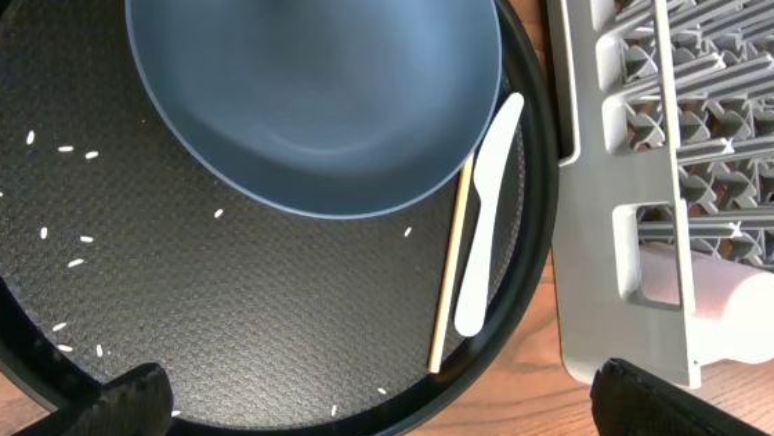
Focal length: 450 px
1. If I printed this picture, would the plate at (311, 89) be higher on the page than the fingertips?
Yes
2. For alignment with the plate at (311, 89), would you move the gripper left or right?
Left
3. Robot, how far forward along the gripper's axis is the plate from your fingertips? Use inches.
Approx. 8.6 inches
